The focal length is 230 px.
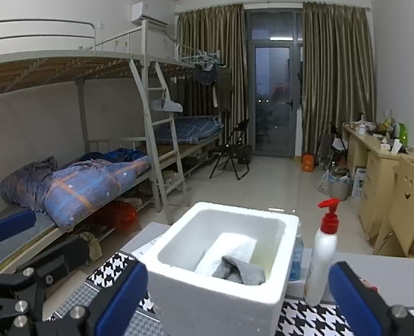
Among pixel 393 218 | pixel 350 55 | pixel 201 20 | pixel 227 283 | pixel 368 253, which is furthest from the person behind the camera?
pixel 201 20

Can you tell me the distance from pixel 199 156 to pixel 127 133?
110.1 centimetres

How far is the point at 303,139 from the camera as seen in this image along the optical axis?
138.59 inches

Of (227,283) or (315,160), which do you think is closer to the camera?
(227,283)

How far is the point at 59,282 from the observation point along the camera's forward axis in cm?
132.1

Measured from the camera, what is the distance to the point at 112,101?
9.256 feet

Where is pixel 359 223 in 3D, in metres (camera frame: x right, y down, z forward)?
(1.416, 0.488, 1.796)

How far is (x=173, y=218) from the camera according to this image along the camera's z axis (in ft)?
7.15

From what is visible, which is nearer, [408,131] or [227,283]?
[227,283]

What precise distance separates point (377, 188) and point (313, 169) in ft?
5.90

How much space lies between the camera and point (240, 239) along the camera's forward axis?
36.2 cm

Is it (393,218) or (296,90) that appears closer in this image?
(393,218)

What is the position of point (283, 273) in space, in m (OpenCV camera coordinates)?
(0.080, 0.112, 0.222)

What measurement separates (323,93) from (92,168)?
3285 millimetres

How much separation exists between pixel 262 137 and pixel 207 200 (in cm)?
196.3

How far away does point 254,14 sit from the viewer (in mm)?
3379

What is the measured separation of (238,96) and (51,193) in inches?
126.32

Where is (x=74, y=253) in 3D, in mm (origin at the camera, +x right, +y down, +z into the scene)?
(-83, 48, 118)

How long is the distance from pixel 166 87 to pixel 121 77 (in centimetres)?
113.8

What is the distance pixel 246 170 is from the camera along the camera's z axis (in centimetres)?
332.4

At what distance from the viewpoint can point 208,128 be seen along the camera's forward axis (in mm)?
3528

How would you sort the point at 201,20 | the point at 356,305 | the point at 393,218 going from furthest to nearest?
the point at 201,20 → the point at 393,218 → the point at 356,305

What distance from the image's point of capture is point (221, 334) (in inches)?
9.21
